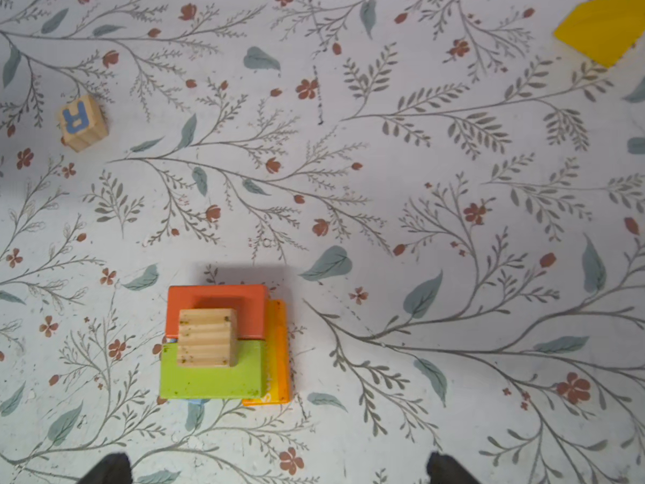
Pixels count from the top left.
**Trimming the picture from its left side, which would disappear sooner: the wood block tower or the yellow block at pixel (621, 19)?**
the wood block tower

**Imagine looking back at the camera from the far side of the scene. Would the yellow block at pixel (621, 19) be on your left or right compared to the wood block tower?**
left

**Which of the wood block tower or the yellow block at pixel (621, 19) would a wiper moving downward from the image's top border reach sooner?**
the yellow block

